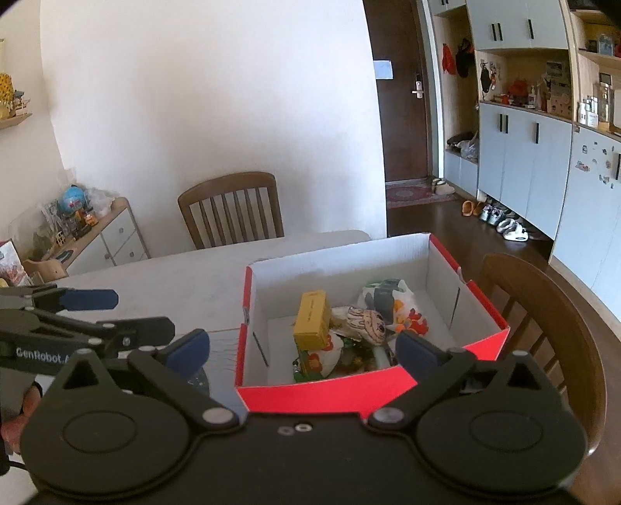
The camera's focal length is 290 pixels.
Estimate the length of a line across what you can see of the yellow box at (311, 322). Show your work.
Real size ≈ 7.4 cm
Edges: (309, 350), (315, 291)
Size in the image = √((315 - 309)² + (350 - 291)²) = 59 px
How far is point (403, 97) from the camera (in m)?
2.482
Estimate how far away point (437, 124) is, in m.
2.488
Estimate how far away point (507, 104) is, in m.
1.594
